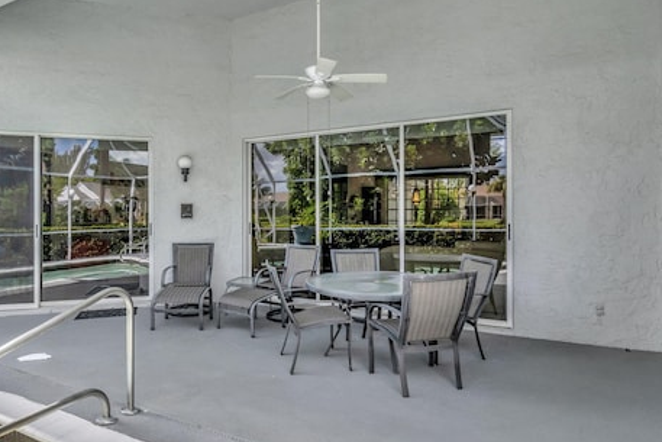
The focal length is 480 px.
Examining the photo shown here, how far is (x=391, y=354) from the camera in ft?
14.5

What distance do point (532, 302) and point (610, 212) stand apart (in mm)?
1172

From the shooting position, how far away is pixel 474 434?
295cm

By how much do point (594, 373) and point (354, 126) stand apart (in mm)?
3745

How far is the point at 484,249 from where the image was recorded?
5.56 meters

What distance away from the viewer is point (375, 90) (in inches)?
238

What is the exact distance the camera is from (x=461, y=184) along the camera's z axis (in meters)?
5.66

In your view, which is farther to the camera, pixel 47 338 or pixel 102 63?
pixel 102 63

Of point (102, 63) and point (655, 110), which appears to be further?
point (102, 63)

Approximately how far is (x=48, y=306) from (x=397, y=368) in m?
4.72

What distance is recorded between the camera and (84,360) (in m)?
4.20

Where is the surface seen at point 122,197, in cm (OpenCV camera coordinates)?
(-294, -33, 655)

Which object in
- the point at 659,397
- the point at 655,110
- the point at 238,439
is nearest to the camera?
the point at 238,439

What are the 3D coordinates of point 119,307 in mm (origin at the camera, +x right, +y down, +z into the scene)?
(-2938, 1205, 6456)

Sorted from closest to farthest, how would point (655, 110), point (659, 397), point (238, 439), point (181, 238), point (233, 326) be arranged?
point (238, 439), point (659, 397), point (655, 110), point (233, 326), point (181, 238)

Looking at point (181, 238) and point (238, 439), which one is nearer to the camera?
point (238, 439)

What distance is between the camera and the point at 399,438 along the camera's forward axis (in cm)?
286

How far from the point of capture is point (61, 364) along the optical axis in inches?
160

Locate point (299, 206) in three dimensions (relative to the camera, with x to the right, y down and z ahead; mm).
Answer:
(-461, -203, 6715)

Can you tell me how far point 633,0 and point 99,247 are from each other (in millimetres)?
6756

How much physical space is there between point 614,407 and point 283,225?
4.48 m

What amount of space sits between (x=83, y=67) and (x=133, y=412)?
5051 millimetres

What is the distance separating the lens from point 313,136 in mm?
6547
